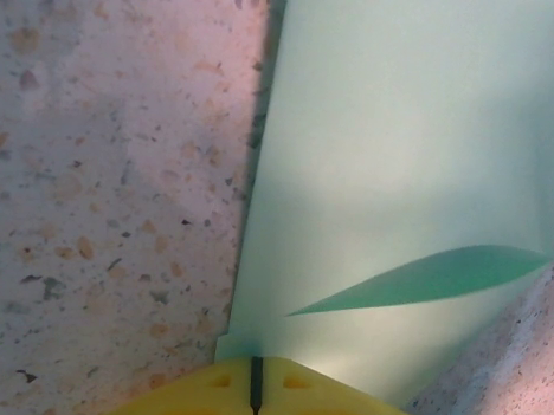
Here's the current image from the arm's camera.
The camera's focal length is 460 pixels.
When the paper seen at (429, 142) and the point at (204, 195) are compared by camera distance, the farther is the paper seen at (429, 142).
In camera coordinates, the point at (504, 30) has a depth of 3.8 inches.
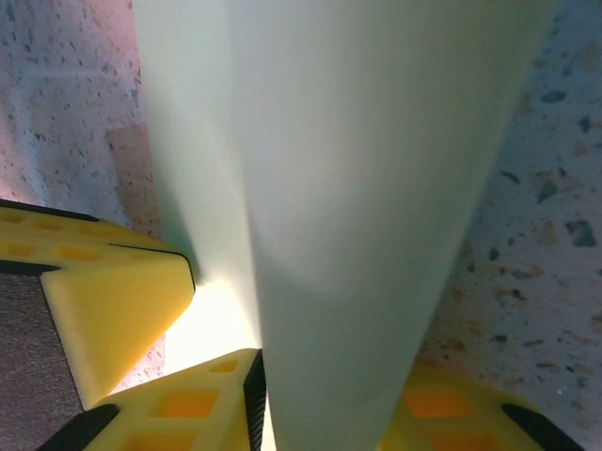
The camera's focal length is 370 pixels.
When the point at (85, 72) and the point at (510, 285) are compared by camera distance, the farther is the point at (85, 72).
In camera coordinates, the point at (154, 275) has a depth of 3.8 inches.
